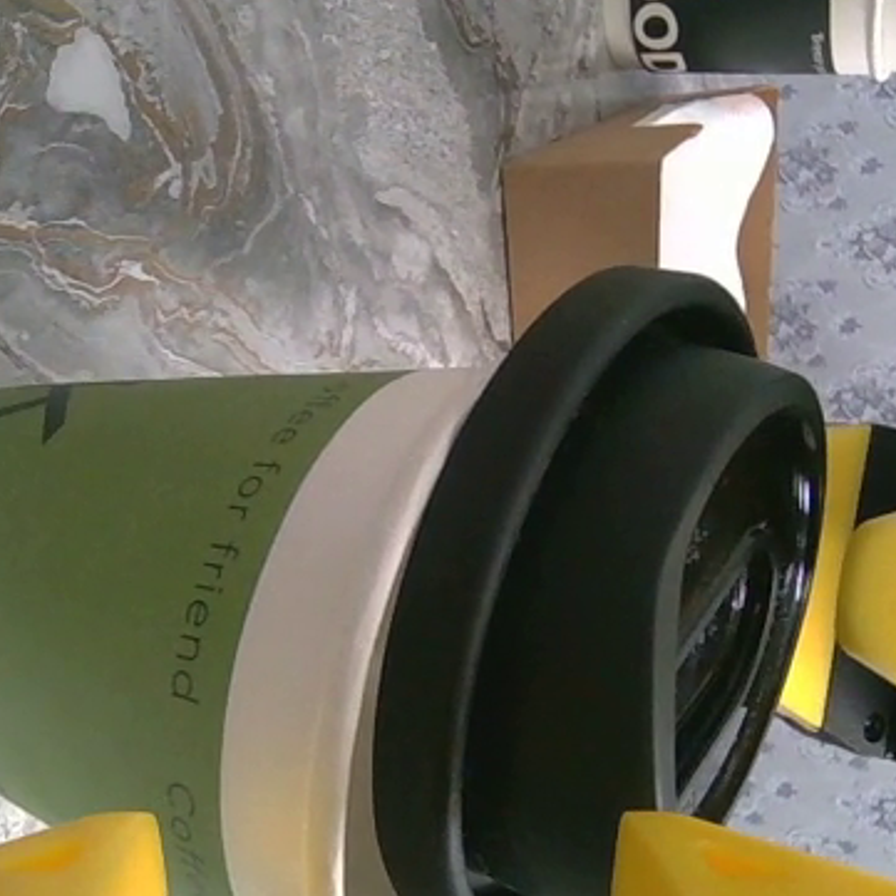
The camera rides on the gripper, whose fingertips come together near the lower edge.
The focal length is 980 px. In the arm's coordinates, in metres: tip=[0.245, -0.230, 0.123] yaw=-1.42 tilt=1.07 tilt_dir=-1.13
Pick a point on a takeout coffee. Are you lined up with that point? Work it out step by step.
Takeout coffee: at (142, 624)
Going straight down, the gripper lands at: (357, 857)
Gap right in the picture ≈ 0.001 m
Gap up in the picture ≈ 0.019 m
Picture right, in the arm's axes = (cos(yaw), sin(yaw)) = (cos(-1.42), sin(-1.42)) = (0.150, -0.989)
Picture up, in the arm's axes = (-sin(yaw), cos(yaw)) = (0.989, 0.150)
Move = gap right · picture right + gap up · picture up = 0.001 · (0.150, -0.989) + 0.019 · (0.989, 0.150) = (0.019, 0.002) m
Goal = tip + move = (0.245, -0.230) + (0.019, 0.002) = (0.264, -0.228) m
Length of the move = √(0.019² + 0.002²) = 0.019 m
Lined up (within 0.02 m)? 0.019 < 0.02, so yes
